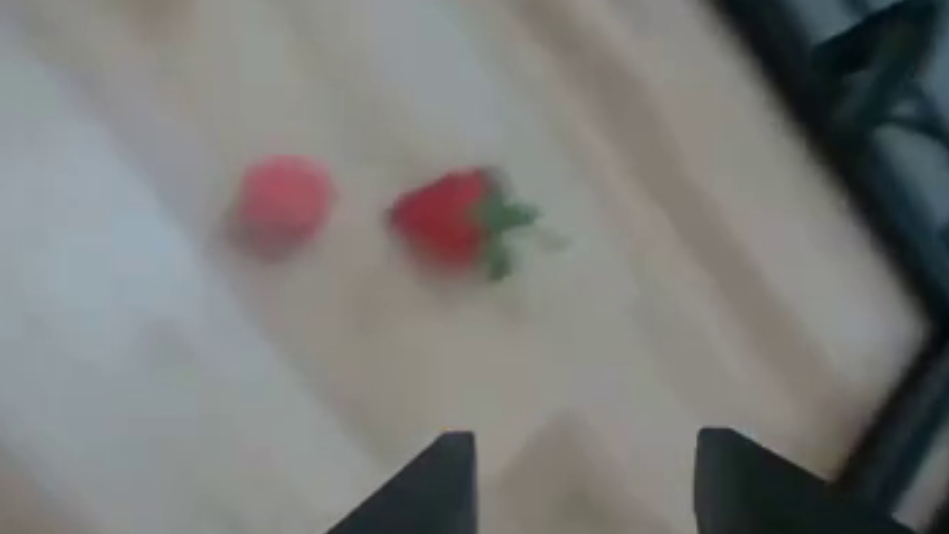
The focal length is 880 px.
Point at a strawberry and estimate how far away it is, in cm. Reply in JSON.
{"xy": [456, 215], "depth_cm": 27.7}
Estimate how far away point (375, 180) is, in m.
0.30
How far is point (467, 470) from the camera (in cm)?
9.3
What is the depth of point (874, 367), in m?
0.40
